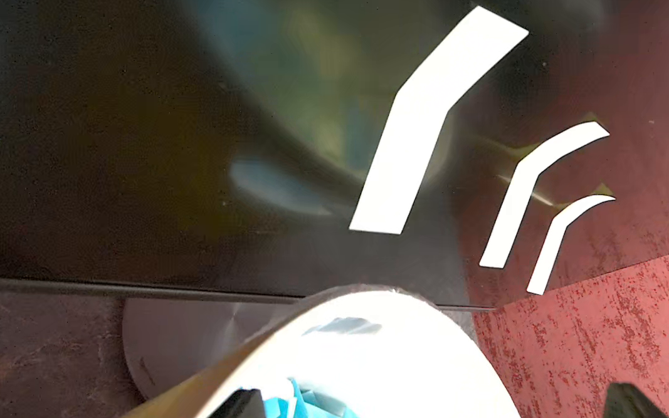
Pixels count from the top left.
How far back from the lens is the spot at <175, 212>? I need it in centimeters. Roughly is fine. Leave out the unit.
17
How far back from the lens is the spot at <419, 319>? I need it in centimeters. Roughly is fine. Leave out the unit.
24
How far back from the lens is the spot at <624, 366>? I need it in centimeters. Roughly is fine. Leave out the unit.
69
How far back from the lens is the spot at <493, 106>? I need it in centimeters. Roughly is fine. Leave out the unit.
13
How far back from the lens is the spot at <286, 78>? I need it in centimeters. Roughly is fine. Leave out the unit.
11
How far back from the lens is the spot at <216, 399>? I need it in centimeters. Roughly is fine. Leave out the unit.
14
